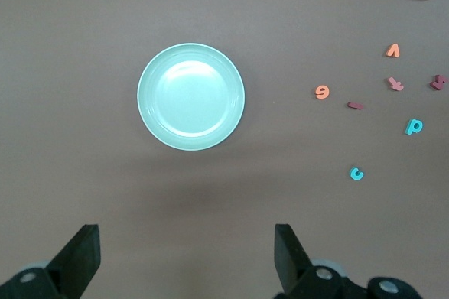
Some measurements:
Project the fingertip-to-green plate at (x=191, y=95) vector onto the approach axis: how long is it (inches)? Roughly is fine. Number only.
16
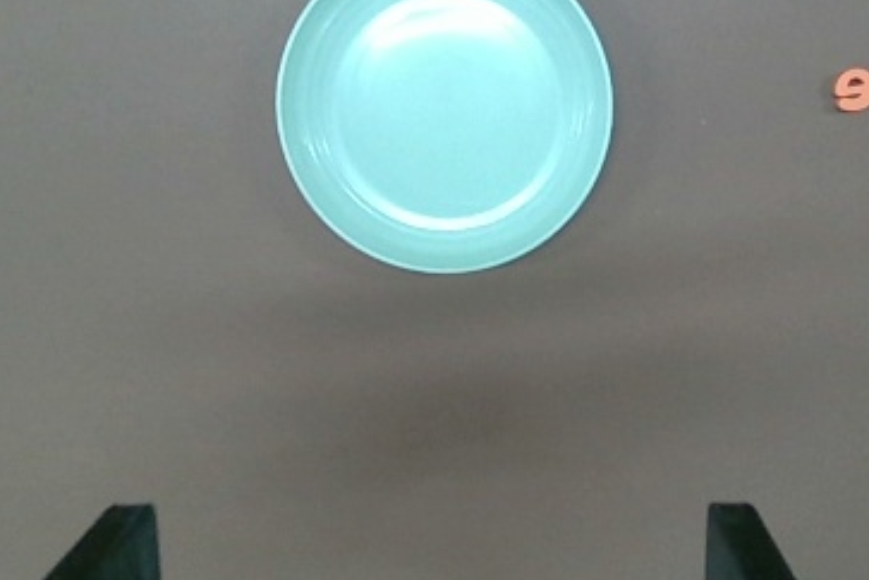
Project the fingertip-to-green plate at (x=446, y=101) vector onto the approach axis: how long is it (inches)? Roughly is fine. Number only.
16
